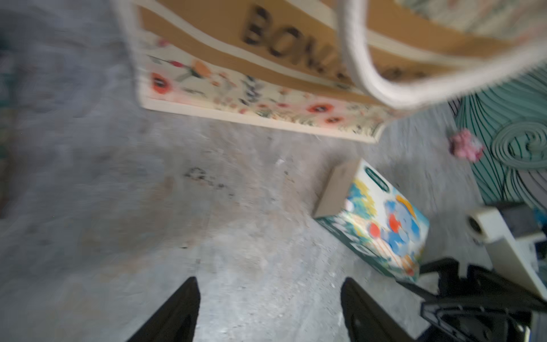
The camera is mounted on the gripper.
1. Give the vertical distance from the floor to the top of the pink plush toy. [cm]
4.1 centimeters
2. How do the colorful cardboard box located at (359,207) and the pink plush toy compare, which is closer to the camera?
The colorful cardboard box
